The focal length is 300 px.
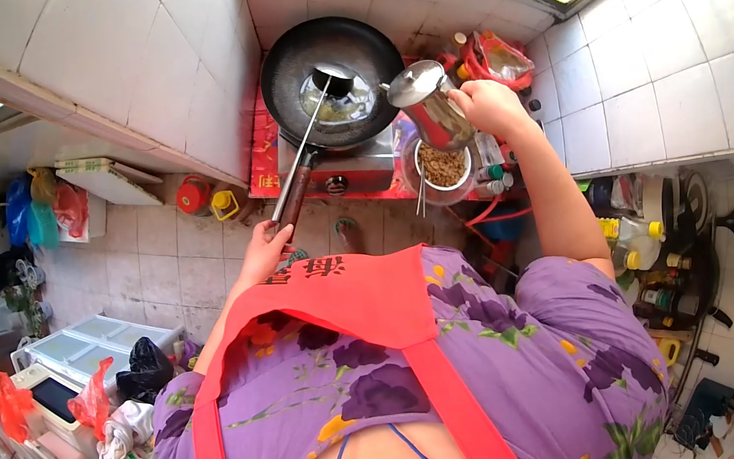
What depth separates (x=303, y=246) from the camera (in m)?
1.365

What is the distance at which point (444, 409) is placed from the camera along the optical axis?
160 millimetres

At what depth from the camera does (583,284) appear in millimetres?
232

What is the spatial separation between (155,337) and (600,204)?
164.8 cm

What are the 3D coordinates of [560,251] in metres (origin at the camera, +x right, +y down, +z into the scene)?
(0.247, 0.033, 0.330)

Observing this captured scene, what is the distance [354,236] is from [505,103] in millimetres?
1075

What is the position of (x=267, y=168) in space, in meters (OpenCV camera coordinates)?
(-0.278, -0.168, 0.799)

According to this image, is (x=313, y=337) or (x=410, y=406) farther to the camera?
(x=313, y=337)

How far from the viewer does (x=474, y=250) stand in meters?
1.486

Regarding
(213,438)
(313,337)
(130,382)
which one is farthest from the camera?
(130,382)

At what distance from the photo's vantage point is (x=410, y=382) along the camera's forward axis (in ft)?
0.639

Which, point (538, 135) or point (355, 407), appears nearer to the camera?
point (355, 407)

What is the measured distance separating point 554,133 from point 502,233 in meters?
0.781

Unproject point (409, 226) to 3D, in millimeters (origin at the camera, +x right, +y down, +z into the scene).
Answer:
(204, -16, 1451)

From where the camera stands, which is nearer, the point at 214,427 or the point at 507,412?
the point at 507,412

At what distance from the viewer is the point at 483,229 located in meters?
1.344

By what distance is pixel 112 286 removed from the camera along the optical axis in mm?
1223

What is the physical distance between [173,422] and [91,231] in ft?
5.371

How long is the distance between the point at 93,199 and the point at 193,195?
840 millimetres

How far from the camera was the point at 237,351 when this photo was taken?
0.242 meters

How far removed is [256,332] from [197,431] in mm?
111

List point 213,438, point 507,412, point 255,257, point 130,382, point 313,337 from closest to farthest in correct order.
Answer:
point 507,412
point 213,438
point 313,337
point 255,257
point 130,382

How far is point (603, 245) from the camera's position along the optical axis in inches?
11.97
